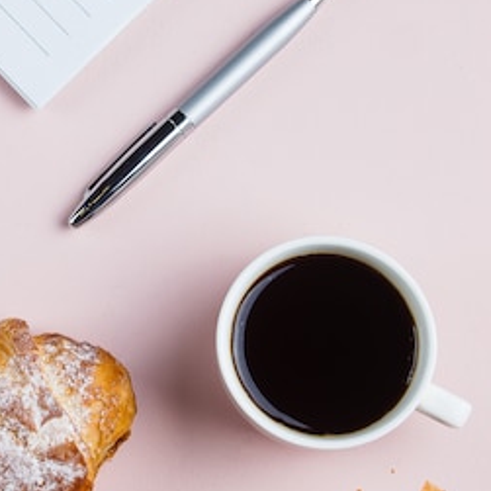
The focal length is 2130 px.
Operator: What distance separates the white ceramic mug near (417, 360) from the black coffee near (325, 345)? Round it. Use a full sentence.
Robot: The real-world distance between the white ceramic mug near (417, 360) and the black coffee near (325, 345) is approximately 3 centimeters.
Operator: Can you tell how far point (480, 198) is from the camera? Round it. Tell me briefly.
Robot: Point (480, 198) is at a depth of 82 centimeters.
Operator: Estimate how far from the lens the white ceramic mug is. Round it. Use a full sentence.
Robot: Looking through the camera, the white ceramic mug is about 76 centimeters away.
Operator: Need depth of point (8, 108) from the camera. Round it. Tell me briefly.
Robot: Measured from the camera, point (8, 108) is 82 centimeters away.
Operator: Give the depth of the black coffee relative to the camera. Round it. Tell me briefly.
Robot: The black coffee sits 77 centimeters from the camera.
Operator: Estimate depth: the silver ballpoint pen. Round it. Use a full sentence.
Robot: The estimated depth of the silver ballpoint pen from the camera is 80 centimeters.
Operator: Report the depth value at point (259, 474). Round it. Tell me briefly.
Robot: The depth of point (259, 474) is 81 centimeters.
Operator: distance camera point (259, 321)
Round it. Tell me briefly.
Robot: Point (259, 321) lies at roughly 77 centimeters from the camera.
